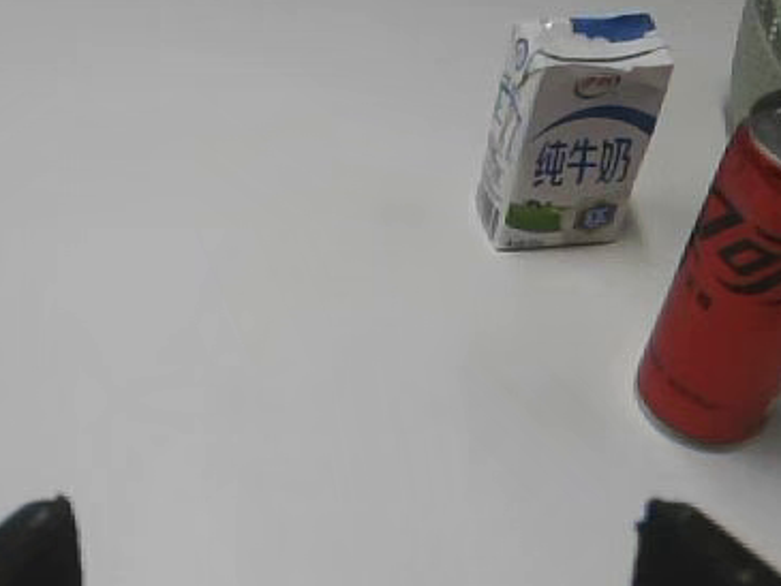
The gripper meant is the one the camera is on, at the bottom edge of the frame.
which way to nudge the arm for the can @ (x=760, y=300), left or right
Right!
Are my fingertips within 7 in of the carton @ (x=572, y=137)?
No
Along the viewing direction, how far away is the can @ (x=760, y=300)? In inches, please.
Its depth is about 14.4 in.
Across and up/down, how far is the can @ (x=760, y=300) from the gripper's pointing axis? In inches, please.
It's 5.7 in right and 2.4 in down in the gripper's frame.
